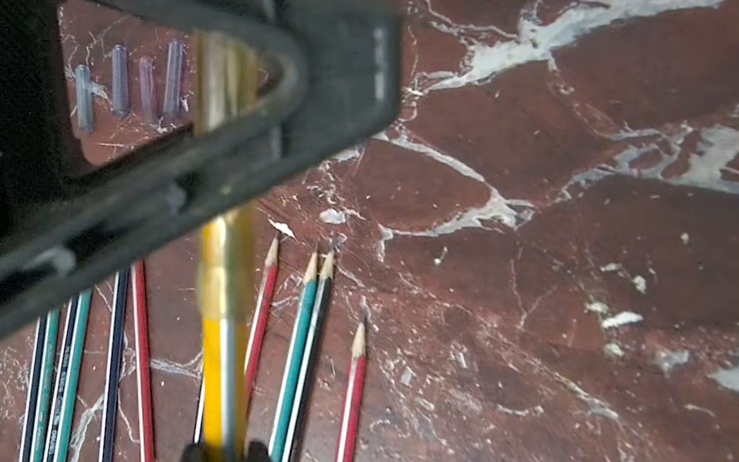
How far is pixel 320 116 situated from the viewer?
0.240 ft

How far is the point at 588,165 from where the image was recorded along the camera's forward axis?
0.795 feet

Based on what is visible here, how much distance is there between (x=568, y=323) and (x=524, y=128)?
7.6cm

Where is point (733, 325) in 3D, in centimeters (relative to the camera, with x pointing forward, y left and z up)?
(22.5, -11.8, -2.8)

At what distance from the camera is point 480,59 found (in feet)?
0.849

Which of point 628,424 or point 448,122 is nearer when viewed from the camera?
point 628,424

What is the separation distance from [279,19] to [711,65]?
0.723 feet

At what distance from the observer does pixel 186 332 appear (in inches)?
10.96

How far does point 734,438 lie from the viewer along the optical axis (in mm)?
221

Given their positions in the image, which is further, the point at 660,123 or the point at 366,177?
the point at 366,177

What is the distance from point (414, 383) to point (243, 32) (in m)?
0.203

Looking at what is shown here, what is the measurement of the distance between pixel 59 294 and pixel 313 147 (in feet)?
0.130

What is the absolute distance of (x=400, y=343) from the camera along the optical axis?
251 millimetres

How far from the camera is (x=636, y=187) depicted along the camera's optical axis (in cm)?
23.7

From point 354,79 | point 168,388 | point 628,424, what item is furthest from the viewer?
point 168,388

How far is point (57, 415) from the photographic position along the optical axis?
286 mm

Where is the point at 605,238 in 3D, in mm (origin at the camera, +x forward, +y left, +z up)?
(237, -86, -1)

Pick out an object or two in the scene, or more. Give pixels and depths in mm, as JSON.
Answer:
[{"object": "yellow pencil", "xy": [213, 374], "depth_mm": 85}]
